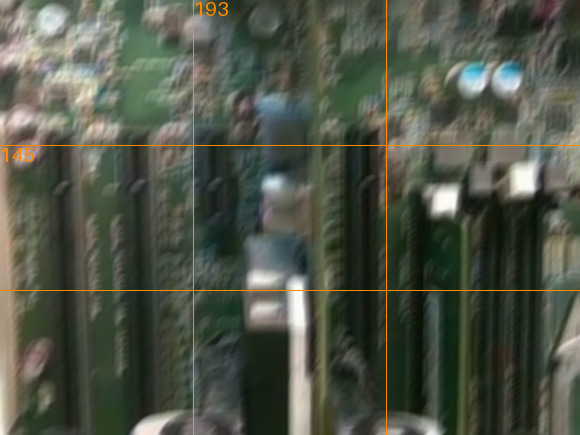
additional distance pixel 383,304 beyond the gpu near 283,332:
8.3 cm
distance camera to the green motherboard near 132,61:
19.9 cm
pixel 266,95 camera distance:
20.4 cm
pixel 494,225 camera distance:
21.3 cm
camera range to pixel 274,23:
19.9 cm
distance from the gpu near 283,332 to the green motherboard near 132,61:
10.0 cm
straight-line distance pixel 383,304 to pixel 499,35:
8.3 cm
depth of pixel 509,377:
22.2 cm
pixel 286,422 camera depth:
13.6 cm
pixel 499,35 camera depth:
20.7 cm
